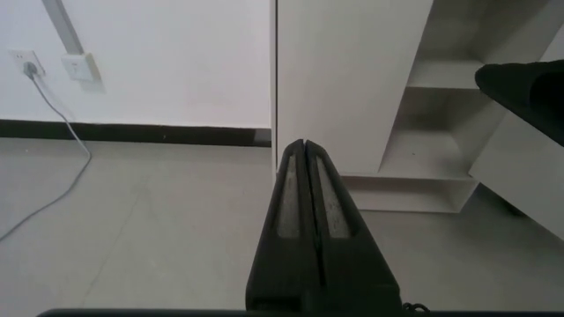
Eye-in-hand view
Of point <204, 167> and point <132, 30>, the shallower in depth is point <132, 30>.
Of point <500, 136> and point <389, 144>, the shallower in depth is point <500, 136>.
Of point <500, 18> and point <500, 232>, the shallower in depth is point <500, 18>.
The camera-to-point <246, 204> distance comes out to 862 mm.
